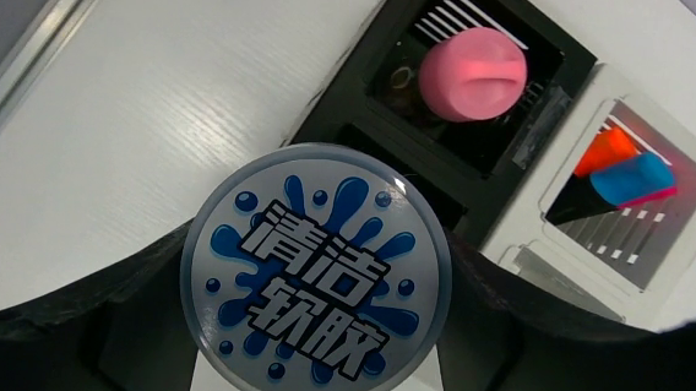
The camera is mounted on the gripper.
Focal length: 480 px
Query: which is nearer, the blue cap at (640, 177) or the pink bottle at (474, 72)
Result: The pink bottle.
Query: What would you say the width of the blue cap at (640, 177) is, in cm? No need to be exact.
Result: Something like 2 cm.
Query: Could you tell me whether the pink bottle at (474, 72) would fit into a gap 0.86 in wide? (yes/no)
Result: No
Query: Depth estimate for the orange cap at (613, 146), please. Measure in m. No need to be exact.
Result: Close to 0.27 m.
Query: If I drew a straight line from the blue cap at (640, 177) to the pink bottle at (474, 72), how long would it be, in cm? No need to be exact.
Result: About 12 cm.
